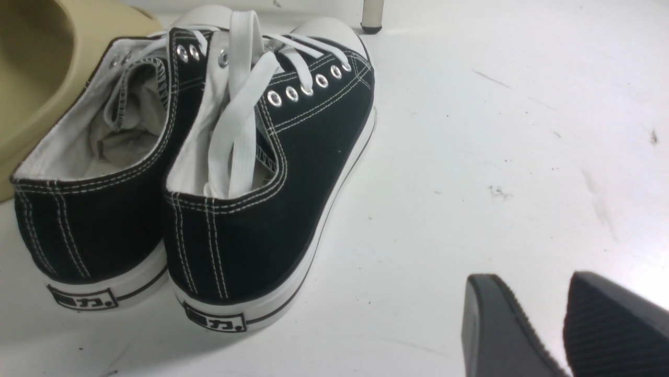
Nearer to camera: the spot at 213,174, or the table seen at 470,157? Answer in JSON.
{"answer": "spot at 213,174"}

